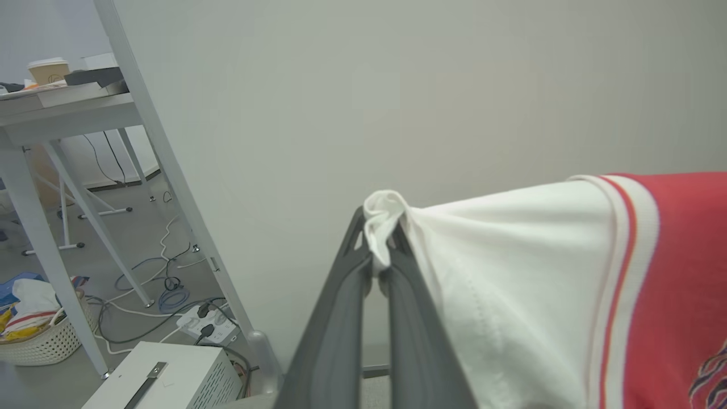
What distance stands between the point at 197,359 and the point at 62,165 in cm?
74.7

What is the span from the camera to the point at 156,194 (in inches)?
85.49

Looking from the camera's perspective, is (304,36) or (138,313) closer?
(304,36)

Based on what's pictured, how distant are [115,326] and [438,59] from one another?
4.392 feet

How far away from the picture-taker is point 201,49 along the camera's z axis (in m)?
0.354

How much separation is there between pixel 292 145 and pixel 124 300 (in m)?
1.209

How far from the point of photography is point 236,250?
496mm

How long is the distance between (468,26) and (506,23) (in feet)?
0.148

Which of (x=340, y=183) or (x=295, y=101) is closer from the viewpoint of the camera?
(x=295, y=101)

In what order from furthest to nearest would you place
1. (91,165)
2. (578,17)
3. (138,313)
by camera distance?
(91,165) → (138,313) → (578,17)

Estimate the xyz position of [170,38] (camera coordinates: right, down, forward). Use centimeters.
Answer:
(-24.7, -20.3, 34.9)

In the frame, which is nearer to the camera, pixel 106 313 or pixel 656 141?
pixel 656 141

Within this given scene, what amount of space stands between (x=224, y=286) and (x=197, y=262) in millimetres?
927

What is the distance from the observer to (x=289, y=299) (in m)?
0.542

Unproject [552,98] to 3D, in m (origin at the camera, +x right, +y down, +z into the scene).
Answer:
(0.253, -0.129, 0.362)

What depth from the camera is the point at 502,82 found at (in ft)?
1.166

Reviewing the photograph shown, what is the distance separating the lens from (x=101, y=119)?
21.39 inches

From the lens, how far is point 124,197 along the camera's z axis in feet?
7.131

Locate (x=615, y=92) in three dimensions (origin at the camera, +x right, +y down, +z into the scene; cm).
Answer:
(33.9, -13.8, 35.7)

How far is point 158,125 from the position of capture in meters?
0.401

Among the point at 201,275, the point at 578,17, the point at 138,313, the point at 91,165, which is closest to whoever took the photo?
the point at 578,17

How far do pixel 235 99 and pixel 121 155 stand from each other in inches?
93.94

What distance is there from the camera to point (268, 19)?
0.336 m
